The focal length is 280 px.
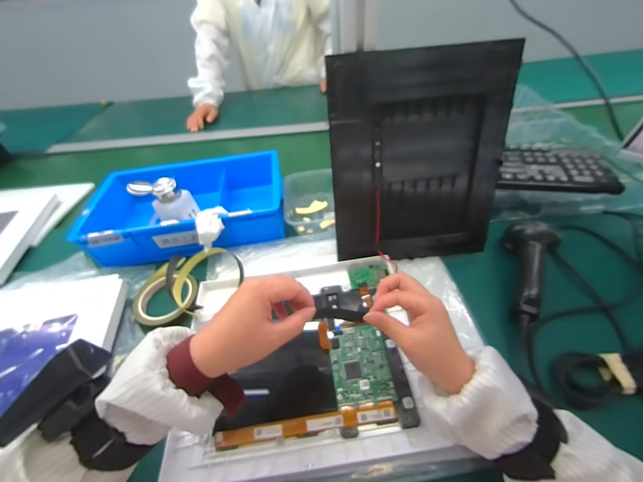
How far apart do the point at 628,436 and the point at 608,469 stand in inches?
4.75

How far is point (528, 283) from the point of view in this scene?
0.385 metres

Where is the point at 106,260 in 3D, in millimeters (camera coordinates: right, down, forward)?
(-394, 36, 508)

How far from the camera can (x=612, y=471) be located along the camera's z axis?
0.221 meters

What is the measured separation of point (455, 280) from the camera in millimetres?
463

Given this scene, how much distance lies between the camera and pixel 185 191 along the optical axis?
476 millimetres

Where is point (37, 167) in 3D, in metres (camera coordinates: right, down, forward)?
(-0.957, -0.246, 0.935)

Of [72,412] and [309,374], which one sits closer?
[72,412]

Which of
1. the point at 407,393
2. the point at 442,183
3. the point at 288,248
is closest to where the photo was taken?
the point at 407,393

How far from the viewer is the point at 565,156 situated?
504mm

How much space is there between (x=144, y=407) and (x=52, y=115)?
1.241m

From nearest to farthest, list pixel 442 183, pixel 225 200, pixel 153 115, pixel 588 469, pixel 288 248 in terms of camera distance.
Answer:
pixel 588 469 → pixel 442 183 → pixel 288 248 → pixel 225 200 → pixel 153 115

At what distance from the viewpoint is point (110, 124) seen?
3.741 ft

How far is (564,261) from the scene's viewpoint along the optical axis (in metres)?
0.439

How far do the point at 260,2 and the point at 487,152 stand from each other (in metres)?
0.933

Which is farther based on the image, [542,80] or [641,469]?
[542,80]

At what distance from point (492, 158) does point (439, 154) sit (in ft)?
0.257

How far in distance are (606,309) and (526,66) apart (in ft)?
2.310

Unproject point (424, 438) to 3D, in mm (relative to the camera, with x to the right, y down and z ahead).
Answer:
(110, 212, 296)

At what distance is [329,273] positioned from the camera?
449 mm

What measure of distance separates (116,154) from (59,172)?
0.228 meters

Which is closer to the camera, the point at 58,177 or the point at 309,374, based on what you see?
the point at 309,374

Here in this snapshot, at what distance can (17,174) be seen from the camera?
879mm
